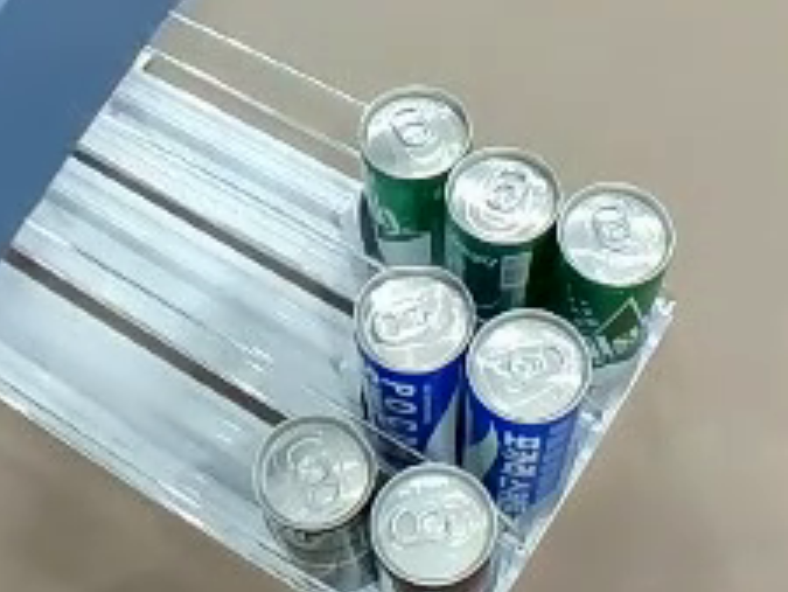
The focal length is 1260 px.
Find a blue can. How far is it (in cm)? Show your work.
Position in the image: (527, 366)
Opposite edges: (467, 408), (575, 421)
Size in the image = sqrt((575 - 467)^2 + (421 - 408)^2) = 109 px
Physical size: about 4.4 cm
Depth = focal length * physical size / size in the image = 1260 * 4.4 / 109 = 50.9 cm
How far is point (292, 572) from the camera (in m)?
0.620
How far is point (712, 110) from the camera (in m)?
0.731
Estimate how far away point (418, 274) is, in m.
0.540
